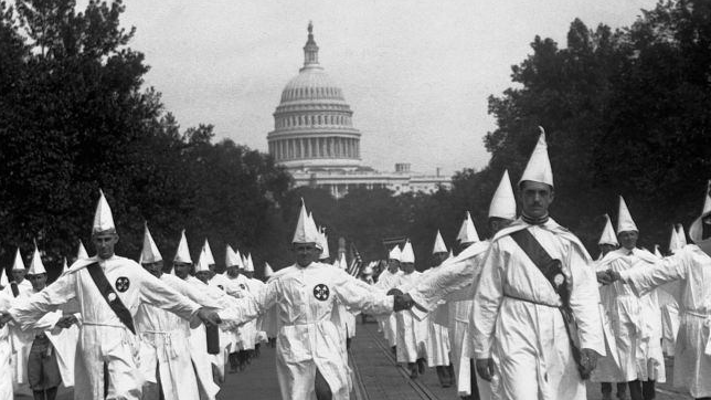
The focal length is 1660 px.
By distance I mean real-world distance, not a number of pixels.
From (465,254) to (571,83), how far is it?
218 ft

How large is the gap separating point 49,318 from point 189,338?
196 cm

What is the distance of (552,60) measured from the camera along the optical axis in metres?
78.8

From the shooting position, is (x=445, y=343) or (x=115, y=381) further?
(x=445, y=343)

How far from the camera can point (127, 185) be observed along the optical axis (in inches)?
1961

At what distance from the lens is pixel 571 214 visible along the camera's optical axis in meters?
67.2

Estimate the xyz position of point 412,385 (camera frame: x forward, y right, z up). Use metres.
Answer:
(24.99, 0.86, -2.79)

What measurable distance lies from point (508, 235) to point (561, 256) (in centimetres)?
35

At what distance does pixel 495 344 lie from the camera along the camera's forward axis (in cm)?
1015

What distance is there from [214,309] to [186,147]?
2132 inches

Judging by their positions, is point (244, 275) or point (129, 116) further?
point (129, 116)

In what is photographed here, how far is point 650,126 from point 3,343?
130 feet

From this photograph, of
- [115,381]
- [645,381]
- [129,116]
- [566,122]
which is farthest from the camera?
[566,122]

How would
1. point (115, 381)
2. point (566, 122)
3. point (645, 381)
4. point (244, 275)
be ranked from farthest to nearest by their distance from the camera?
1. point (566, 122)
2. point (244, 275)
3. point (645, 381)
4. point (115, 381)

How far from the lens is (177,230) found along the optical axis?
55.8 m

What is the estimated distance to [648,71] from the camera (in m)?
55.0

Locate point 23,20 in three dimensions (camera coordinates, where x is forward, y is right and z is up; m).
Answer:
(50.54, -9.99, 5.41)

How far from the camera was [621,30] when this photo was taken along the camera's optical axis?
77253 mm

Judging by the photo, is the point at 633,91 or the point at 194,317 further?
the point at 633,91

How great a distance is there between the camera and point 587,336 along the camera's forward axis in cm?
1005

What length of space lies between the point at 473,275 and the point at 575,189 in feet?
178

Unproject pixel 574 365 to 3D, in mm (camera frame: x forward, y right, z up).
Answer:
(10068, 1335, -1007)

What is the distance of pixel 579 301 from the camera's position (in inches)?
400
